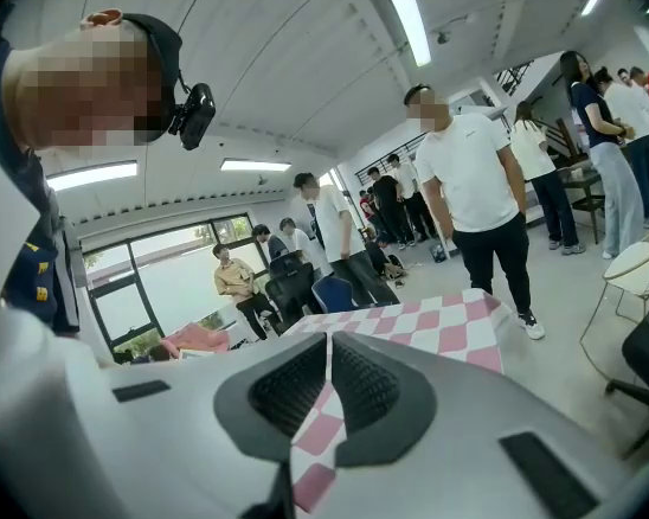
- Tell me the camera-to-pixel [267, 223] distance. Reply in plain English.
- 4.17 m or so.
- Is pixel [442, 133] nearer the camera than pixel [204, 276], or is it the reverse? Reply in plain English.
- Pixel [442, 133] is nearer.
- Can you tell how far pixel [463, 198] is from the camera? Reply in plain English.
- Looks like 0.74 m.
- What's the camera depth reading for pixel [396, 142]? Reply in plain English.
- 4.39 m, roughly.
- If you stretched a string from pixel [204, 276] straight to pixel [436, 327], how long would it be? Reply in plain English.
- I get 3.77 m.
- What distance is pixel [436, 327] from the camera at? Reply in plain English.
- 0.40 m, roughly.
